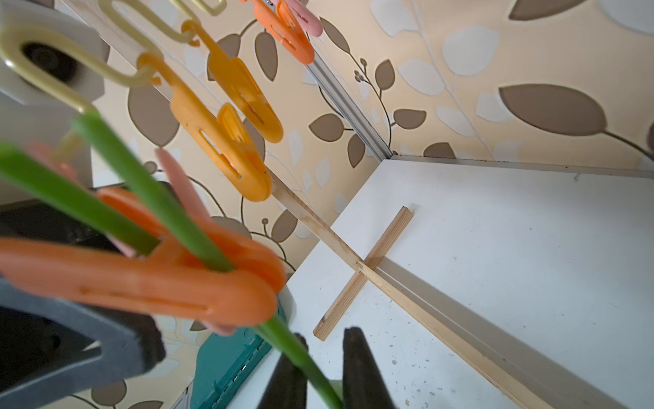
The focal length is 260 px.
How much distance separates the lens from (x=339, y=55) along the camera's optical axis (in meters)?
0.535

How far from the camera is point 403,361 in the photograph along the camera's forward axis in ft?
1.092

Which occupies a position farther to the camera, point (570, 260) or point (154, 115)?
point (154, 115)

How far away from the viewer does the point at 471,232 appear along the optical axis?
1.253ft

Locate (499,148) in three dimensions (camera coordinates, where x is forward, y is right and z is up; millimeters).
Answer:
(398, 264, 80)

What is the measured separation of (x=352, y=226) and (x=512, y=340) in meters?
0.378

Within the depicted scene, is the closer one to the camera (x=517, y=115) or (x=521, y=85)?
(x=521, y=85)

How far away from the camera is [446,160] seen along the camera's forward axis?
1.732 ft

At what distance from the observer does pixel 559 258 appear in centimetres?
28.6

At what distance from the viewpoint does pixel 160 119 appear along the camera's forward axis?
543 mm

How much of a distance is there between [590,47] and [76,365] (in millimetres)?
391

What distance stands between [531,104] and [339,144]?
0.449 meters

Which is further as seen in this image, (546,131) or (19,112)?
(546,131)

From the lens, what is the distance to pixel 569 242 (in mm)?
289

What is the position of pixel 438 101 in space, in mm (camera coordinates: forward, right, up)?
(419, 181, 157)

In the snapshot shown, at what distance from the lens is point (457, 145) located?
468 mm

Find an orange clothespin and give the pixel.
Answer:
(148, 286)

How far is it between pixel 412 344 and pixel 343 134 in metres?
0.509
